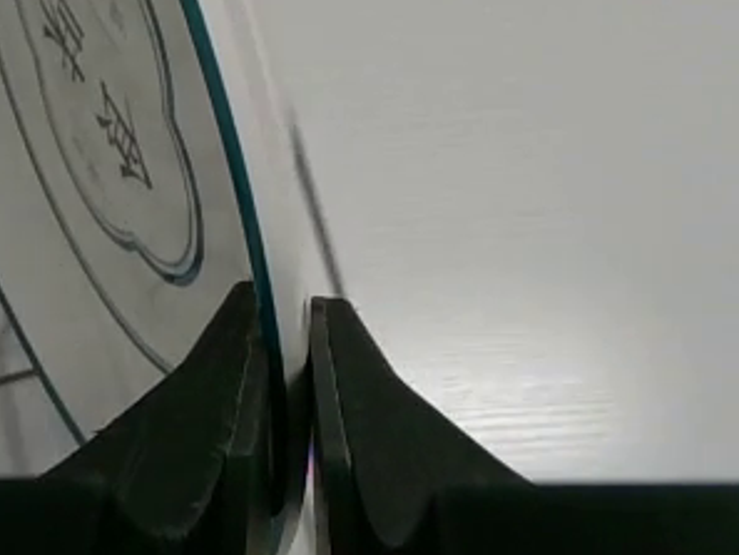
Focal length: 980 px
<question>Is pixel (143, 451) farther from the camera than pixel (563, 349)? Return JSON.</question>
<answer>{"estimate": false}</answer>
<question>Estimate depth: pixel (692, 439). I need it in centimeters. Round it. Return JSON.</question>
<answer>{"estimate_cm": 47}</answer>
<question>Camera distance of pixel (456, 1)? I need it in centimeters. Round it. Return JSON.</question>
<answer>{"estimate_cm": 49}</answer>
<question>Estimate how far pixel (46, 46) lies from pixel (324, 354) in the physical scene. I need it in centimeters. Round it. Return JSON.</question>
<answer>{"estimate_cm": 12}</answer>
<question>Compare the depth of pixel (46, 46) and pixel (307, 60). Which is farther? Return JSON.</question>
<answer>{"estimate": "pixel (307, 60)"}</answer>
